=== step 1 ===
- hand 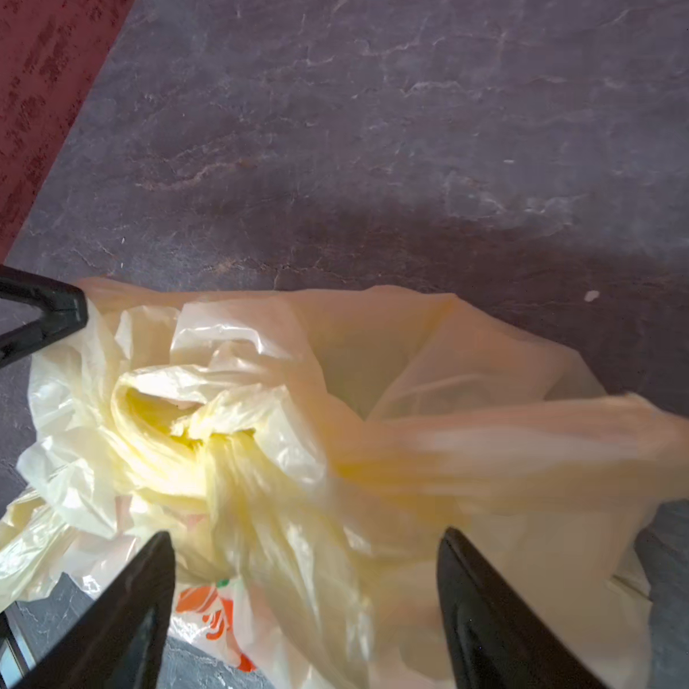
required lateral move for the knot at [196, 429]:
left
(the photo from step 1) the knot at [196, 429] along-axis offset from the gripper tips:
42 millimetres
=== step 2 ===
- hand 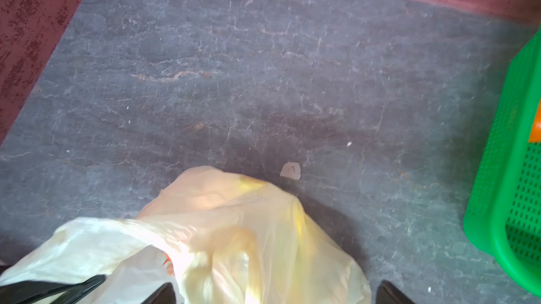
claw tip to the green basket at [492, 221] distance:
267 millimetres
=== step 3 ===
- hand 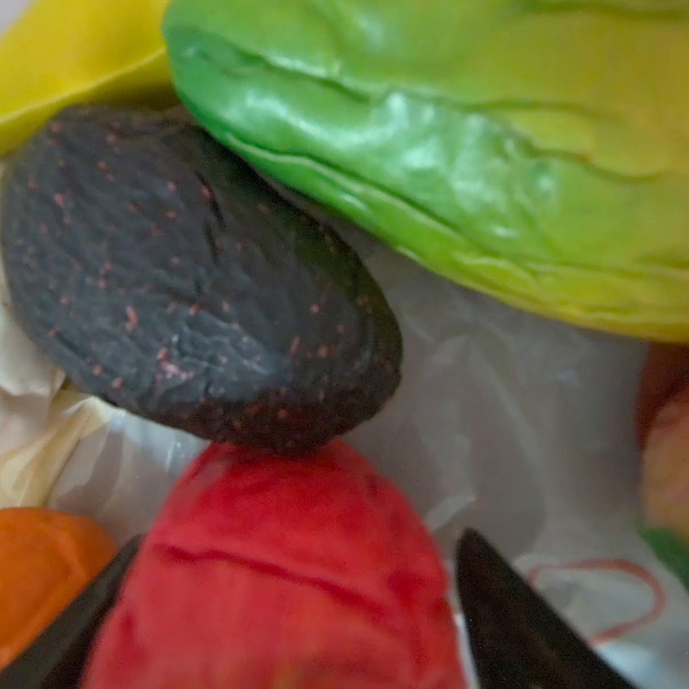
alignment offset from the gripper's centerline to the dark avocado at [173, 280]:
21 millimetres left and 65 millimetres up
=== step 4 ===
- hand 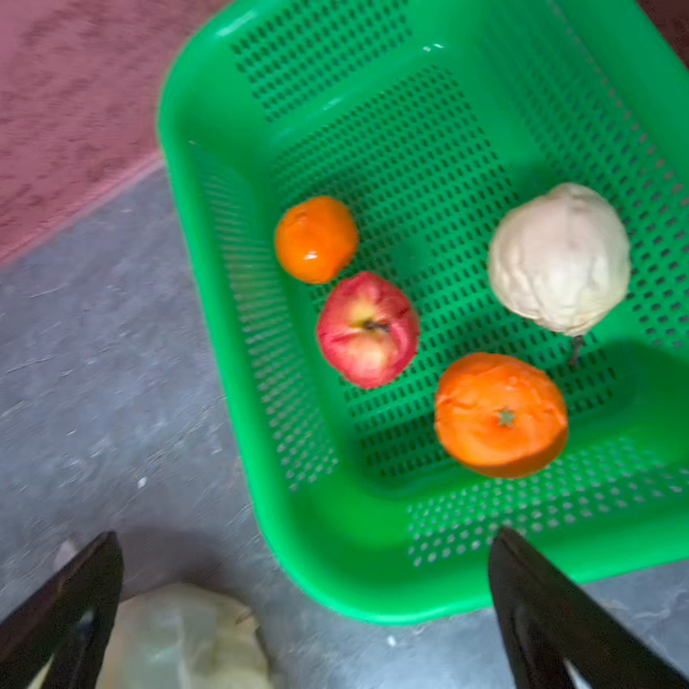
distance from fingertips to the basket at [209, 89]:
315 millimetres
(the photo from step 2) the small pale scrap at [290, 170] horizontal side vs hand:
right
